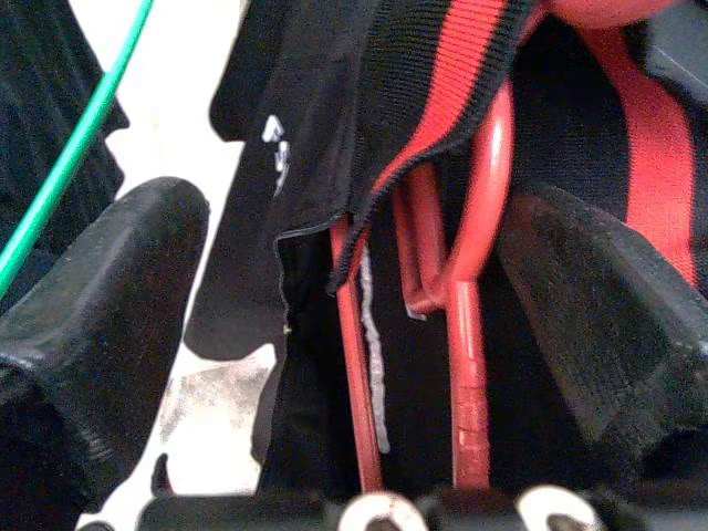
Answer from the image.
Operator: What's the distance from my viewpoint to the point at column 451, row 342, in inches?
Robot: 3.8
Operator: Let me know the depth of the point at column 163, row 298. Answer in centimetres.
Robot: 7.5
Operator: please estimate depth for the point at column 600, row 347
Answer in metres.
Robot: 0.068
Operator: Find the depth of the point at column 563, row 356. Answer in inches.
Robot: 3.1
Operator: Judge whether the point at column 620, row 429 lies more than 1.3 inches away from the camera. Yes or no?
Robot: yes
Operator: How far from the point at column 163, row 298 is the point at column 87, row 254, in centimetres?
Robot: 1.4
